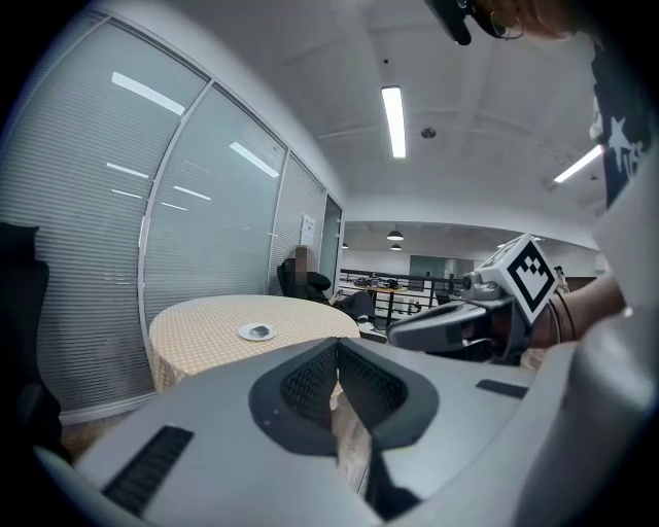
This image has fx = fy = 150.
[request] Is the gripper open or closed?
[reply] Closed, or nearly so
[request] If you measured from the camera, would the spot at (334, 170) or the plate at pixel (256, 332) be closer?
[reply] the plate at pixel (256, 332)
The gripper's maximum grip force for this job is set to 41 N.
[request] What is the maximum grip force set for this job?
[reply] 41 N
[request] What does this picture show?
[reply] A wide-angle view over a gripper in an office, with a round table under a checked cloth, frosted glass panels on the left, a person in a chair in the background and another person's arm on the right.
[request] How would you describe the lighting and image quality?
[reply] The room is lit by bright ceiling lights, and the fisheye image is slightly soft with dark corners.
